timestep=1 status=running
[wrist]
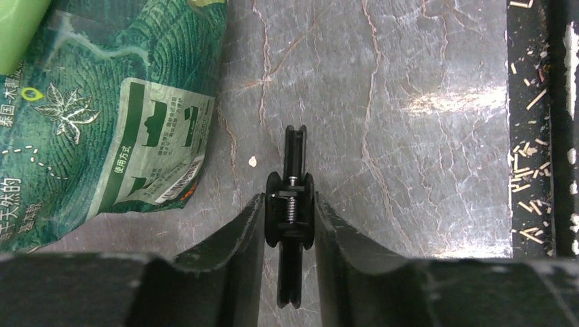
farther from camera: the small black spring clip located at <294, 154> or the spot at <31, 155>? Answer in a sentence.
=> Of the pair the small black spring clip located at <294, 154> and the spot at <31, 155>, the one farther out is the small black spring clip located at <294, 154>.
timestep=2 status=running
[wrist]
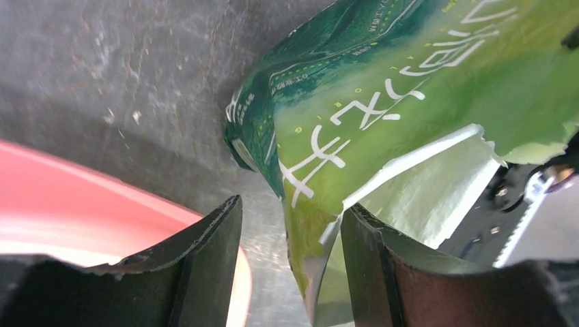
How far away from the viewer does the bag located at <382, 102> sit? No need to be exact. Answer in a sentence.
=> Measured from the camera, the bag located at <382, 102> is 15cm away.
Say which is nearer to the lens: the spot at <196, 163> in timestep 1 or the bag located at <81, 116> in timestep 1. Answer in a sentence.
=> Looking at the spot at <196, 163> in timestep 1 and the bag located at <81, 116> in timestep 1, what sits nearer the lens is the bag located at <81, 116> in timestep 1.
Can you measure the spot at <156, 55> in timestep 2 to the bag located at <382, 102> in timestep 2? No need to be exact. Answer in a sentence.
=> A straight line from the spot at <156, 55> in timestep 2 to the bag located at <382, 102> in timestep 2 would be 24cm long.
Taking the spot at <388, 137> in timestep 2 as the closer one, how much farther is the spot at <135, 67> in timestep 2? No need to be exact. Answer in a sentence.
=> With the spot at <388, 137> in timestep 2 set to zero depth, the spot at <135, 67> in timestep 2 sits at 16cm.
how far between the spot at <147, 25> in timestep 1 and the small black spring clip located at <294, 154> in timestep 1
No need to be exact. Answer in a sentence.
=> The spot at <147, 25> in timestep 1 and the small black spring clip located at <294, 154> in timestep 1 are 9cm apart.
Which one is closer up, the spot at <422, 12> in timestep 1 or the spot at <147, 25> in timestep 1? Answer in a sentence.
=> Checking the spot at <422, 12> in timestep 1 against the spot at <147, 25> in timestep 1, the one with less depth is the spot at <147, 25> in timestep 1.
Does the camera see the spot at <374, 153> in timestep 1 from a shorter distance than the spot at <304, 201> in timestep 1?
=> nope
